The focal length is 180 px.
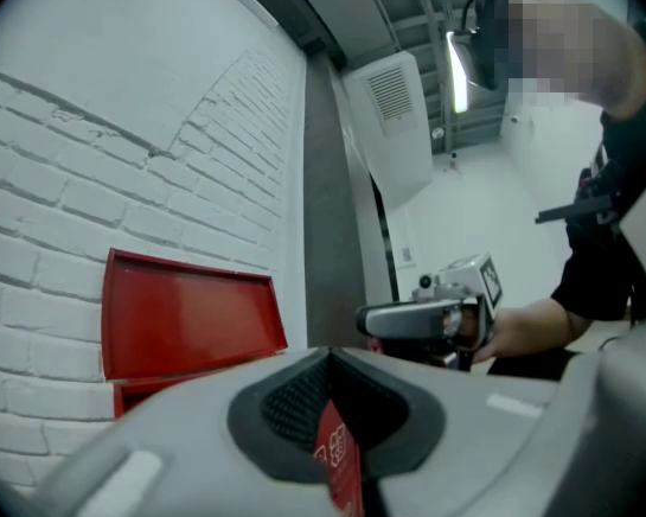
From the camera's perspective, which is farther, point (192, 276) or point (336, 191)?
point (336, 191)

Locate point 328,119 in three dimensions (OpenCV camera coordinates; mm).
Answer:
(34, -710, 780)

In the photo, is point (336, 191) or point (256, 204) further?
point (336, 191)

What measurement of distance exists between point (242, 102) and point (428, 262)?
11.171 feet

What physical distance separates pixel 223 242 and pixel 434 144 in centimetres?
452.6

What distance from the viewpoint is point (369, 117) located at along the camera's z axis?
2.045 meters

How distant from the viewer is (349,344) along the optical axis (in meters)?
0.455

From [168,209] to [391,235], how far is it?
3.615 metres

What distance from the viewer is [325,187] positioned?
65.2cm

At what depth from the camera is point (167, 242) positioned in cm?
28.1

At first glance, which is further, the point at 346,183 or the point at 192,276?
the point at 346,183

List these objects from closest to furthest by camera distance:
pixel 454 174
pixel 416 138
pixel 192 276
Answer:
pixel 192 276 < pixel 416 138 < pixel 454 174

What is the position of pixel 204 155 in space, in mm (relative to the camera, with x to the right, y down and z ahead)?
(-305, -269, 375)

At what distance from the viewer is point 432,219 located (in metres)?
3.149

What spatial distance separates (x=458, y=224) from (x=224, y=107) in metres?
3.758

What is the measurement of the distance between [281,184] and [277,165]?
86 mm

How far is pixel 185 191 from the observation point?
326 mm

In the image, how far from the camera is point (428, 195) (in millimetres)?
3287

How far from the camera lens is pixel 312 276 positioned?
0.575 metres

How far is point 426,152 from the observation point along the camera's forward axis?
255.7 cm

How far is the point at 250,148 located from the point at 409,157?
10.101ft

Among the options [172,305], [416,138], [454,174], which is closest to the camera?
[172,305]

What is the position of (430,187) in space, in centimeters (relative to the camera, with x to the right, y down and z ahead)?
(225.0, -147.4, 329.3)
